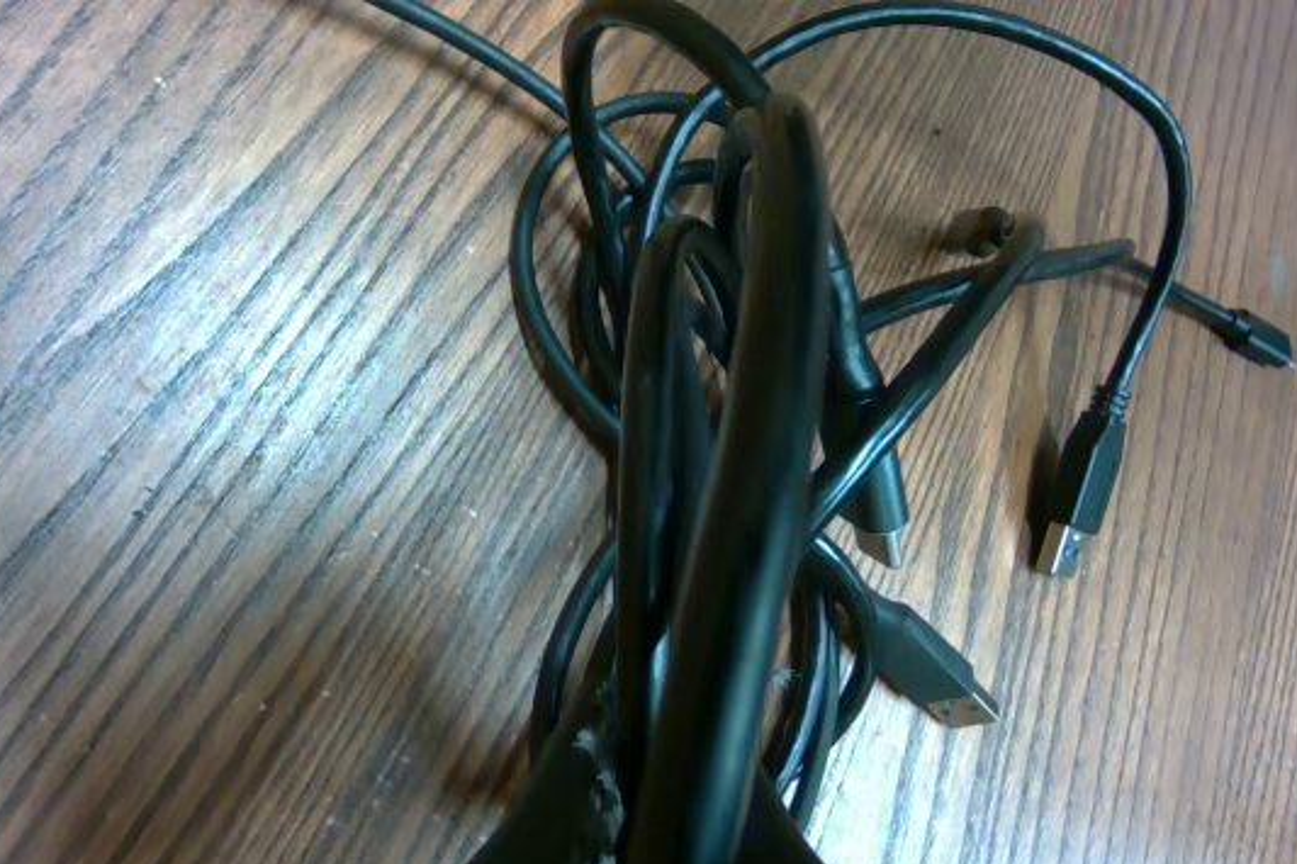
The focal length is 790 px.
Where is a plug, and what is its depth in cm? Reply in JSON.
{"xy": [1096, 439], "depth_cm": 19.8}
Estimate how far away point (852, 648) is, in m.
0.17
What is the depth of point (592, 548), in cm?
15.0
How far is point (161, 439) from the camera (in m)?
0.12
